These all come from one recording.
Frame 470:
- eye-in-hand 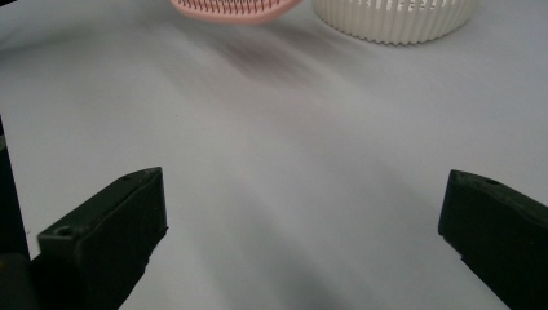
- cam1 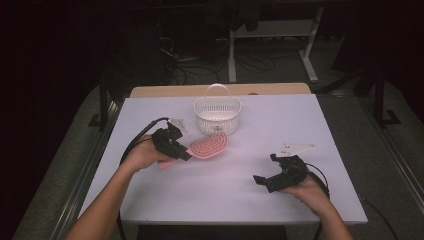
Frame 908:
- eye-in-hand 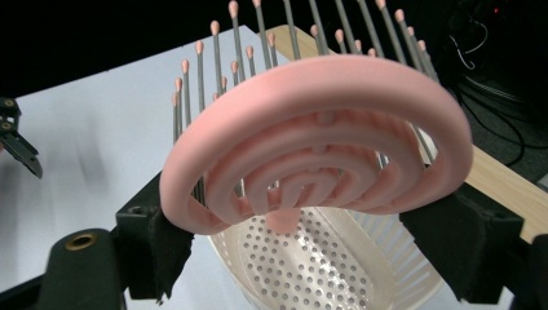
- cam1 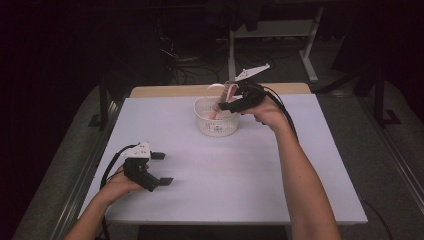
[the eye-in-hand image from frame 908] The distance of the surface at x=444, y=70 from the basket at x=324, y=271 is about 52.4 in.
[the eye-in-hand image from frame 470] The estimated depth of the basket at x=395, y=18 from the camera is 8.4 in.
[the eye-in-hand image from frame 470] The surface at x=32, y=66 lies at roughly 11.6 in from the camera.
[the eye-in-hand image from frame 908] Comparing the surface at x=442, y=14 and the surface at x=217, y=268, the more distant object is the surface at x=442, y=14.
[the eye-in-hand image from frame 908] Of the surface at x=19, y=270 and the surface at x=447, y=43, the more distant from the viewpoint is the surface at x=447, y=43.
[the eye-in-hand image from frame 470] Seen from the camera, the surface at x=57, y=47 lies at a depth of 12.3 in.
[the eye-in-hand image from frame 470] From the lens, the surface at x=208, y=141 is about 8.0 in away.
